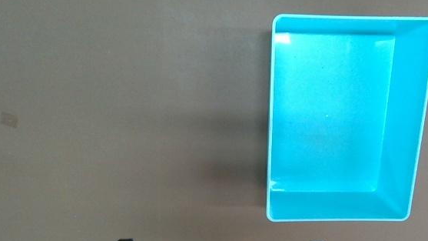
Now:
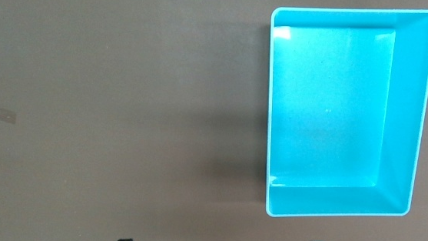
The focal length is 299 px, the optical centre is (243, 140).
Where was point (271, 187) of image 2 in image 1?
[272, 192]
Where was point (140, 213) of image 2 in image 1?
[140, 217]
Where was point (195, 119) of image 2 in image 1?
[196, 124]
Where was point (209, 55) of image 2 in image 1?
[210, 60]
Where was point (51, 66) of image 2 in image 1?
[54, 71]
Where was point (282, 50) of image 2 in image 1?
[283, 56]
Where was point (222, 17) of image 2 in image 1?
[223, 23]
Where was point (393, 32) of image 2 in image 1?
[393, 39]
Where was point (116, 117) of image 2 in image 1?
[117, 121]
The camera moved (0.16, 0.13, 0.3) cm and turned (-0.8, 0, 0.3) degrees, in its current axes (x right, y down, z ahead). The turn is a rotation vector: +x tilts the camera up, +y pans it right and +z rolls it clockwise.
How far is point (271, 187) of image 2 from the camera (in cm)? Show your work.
In image 1: (272, 192)
Lens distortion: small
Without the rotation = (272, 192) rotated by (0.8, 0, -0.3) degrees = (272, 188)
Parallax in x = 272 - 271 = 1 px, too small to triangulate
Depth: about 57.9 cm
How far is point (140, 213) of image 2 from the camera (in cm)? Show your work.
In image 1: (140, 217)
Lens distortion: small
Without the rotation = (140, 217) rotated by (0.8, 0, -0.3) degrees = (141, 213)
Parallax in x = 141 - 140 = 1 px, too small to triangulate
Depth: about 59.0 cm
